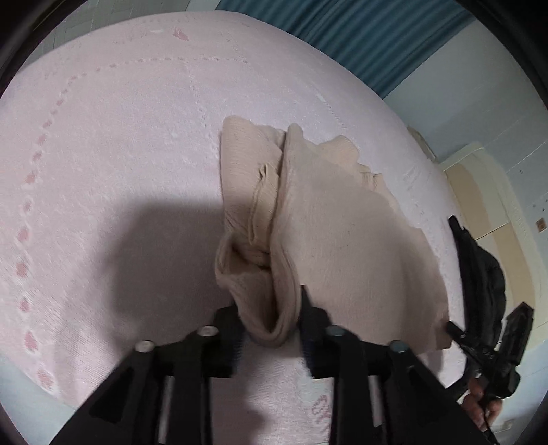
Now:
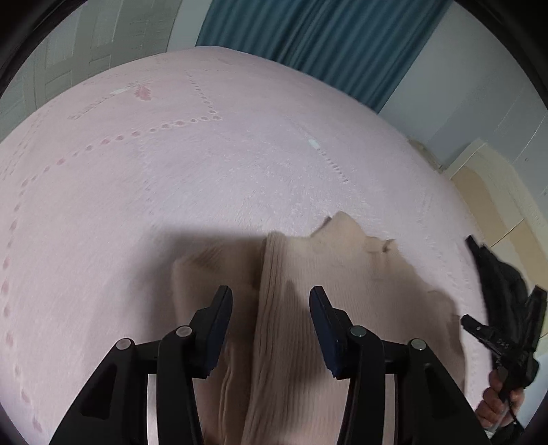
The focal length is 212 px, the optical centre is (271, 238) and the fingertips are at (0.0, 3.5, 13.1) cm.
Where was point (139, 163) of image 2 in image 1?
[186, 75]
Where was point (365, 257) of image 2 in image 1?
[357, 174]
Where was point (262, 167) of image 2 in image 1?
[280, 98]
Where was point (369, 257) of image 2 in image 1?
[360, 176]
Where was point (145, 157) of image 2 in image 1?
[190, 73]
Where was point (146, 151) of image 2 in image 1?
[191, 69]
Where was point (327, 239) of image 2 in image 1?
[328, 148]
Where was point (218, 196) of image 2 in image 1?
[249, 104]
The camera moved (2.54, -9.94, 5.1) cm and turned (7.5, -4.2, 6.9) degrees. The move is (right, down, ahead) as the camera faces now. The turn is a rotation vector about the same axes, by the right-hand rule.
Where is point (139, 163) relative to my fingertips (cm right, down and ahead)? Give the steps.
Match in image 1: (186, 75)
Lens distortion: too large to triangulate
Depth ≈ 20.2 cm
Right of the camera ≈ -15.5 cm
Down from the camera ≈ -8.8 cm
From the fingertips = (right, down, depth) − fingertips = (-15.5, -8.8, 20.2) − (0.0, 3.5, 13.1) = (-15.5, -12.3, 7.1) cm
Would closing now pinch that exact spot? no
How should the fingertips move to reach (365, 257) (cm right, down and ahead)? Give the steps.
Match in image 1: (357, 174)
Lens distortion: too large to triangulate
Depth ≈ 23.4 cm
Right of the camera ≈ 11.2 cm
Down from the camera ≈ 2.3 cm
From the fingertips = (right, down, depth) − fingertips = (11.2, 2.3, 23.4) − (0.0, 3.5, 13.1) = (11.2, -1.2, 10.3) cm
Would closing now pinch that exact spot? no
